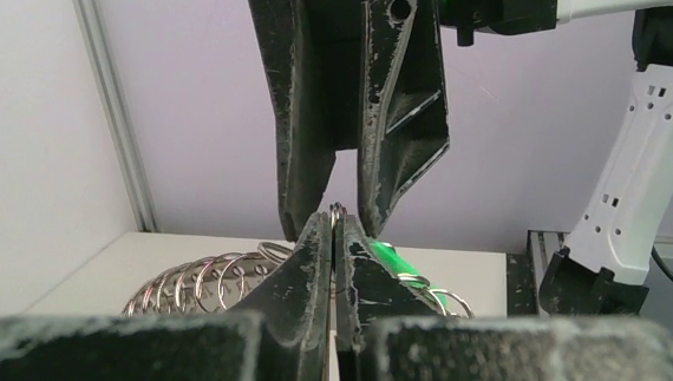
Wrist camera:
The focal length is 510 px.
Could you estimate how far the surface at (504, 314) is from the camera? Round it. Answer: Depth: 66 centimeters.
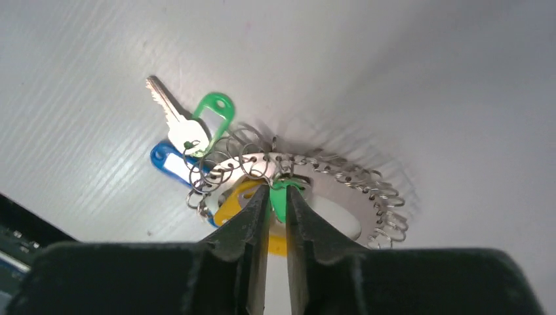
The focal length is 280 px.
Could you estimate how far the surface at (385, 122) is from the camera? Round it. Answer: Depth: 17 centimeters.
